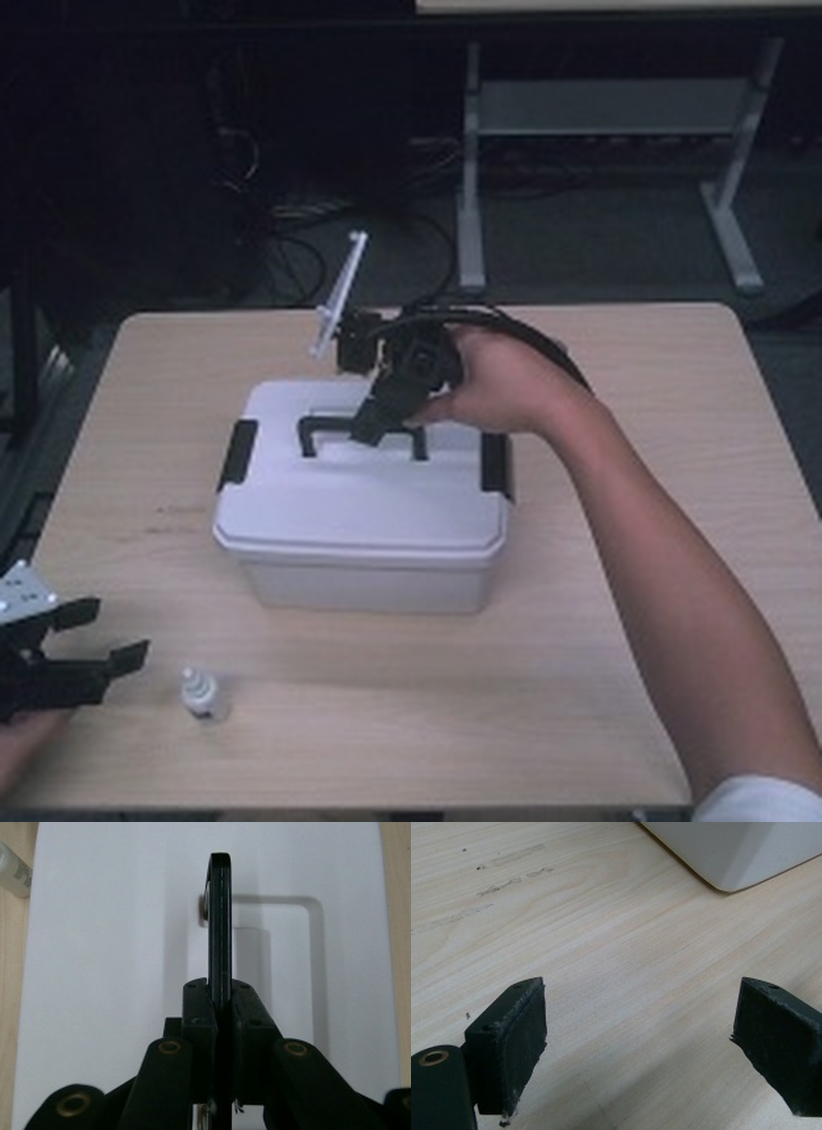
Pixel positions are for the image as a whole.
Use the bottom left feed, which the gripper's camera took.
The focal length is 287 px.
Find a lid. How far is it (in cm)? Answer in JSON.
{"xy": [105, 954], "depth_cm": 13.9}
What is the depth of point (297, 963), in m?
0.141
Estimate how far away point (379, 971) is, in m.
0.138
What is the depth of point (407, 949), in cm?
28.5
